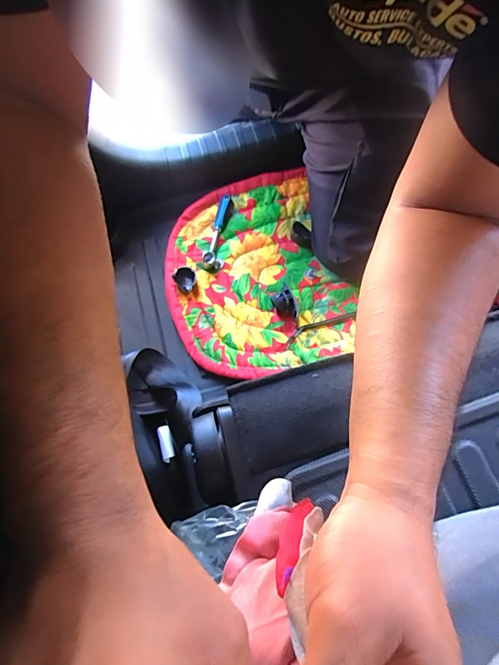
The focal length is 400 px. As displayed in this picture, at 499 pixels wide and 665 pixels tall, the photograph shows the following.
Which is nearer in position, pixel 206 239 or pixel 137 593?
pixel 137 593

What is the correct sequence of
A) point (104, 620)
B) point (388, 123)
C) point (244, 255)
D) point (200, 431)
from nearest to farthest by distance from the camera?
point (104, 620) < point (200, 431) < point (388, 123) < point (244, 255)

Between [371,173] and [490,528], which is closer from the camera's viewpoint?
[490,528]

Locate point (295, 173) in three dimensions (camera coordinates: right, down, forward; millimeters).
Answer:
(83, -287, 725)

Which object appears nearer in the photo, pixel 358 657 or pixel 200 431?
pixel 358 657

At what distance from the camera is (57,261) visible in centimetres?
20.0

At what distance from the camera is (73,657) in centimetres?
13.0

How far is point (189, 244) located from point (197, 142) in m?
0.174

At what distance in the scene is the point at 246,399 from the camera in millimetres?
413

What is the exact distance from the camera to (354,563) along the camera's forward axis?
0.173m

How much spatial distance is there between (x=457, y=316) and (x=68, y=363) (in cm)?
23.1

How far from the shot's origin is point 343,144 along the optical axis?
0.519m

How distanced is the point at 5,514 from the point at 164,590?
7.6 cm

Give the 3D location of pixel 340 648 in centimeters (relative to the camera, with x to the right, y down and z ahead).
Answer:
(3.5, 12.2, 15.5)

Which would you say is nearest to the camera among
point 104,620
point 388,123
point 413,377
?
point 104,620

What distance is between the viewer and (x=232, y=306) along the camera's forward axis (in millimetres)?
639

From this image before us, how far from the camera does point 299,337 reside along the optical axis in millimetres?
612

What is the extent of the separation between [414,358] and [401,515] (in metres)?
0.095

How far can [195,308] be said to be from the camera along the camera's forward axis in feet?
2.107

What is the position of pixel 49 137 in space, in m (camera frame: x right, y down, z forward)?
(-0.109, -0.106, 0.220)

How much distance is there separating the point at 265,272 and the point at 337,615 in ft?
1.793

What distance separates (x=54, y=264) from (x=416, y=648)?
229mm

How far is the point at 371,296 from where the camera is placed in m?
0.303
